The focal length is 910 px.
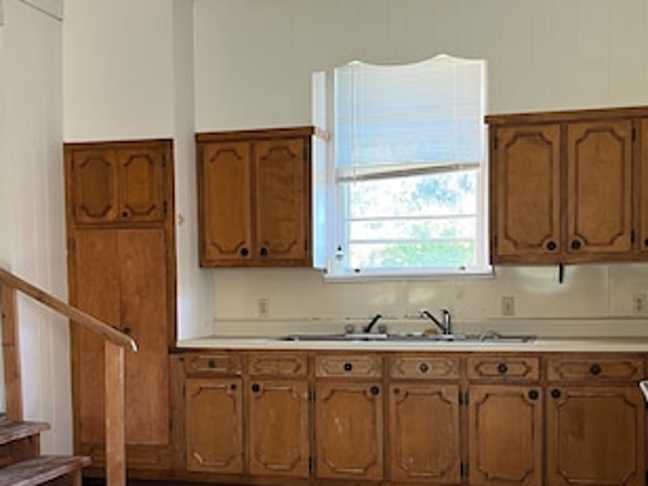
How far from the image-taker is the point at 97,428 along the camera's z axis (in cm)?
524

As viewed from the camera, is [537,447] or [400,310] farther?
[400,310]

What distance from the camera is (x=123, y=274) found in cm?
529

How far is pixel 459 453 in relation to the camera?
4.71 m

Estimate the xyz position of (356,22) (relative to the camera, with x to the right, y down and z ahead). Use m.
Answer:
(0.19, -1.27, 5.44)

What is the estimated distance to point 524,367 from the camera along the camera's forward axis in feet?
15.2

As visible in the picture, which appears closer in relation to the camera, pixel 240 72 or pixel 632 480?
pixel 632 480

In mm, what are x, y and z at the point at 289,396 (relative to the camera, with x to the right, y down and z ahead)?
(-191, 847, 4944)

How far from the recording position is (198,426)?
16.6ft

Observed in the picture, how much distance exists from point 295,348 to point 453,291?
1.03 metres

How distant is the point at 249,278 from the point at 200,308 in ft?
1.20

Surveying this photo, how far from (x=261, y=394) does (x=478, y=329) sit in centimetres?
131

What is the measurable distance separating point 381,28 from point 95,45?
5.49 feet

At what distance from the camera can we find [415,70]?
5417 millimetres

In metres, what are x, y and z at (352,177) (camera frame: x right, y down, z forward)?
(0.17, -0.38, 5.56)

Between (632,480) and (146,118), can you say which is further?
(146,118)

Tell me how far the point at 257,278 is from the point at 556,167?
1887 millimetres

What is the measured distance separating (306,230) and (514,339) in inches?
52.3

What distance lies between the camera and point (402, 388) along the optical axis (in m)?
4.79

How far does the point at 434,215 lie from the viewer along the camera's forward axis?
5.42 meters

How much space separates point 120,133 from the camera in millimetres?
5375
